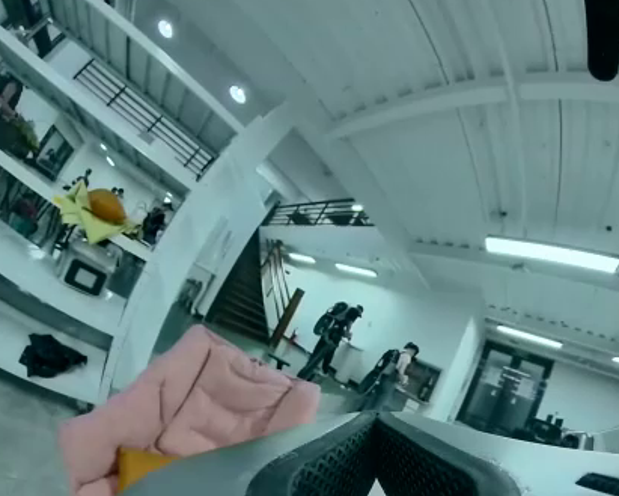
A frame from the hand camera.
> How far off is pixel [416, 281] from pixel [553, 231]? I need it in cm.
277.9 centimetres
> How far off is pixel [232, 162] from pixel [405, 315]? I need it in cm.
362.2 centimetres
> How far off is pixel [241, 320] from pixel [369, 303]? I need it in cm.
253.3 centimetres
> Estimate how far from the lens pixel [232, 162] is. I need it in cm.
178.1 centimetres
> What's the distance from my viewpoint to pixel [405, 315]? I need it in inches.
149.8 inches
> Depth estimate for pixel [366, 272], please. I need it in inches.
188.1 inches
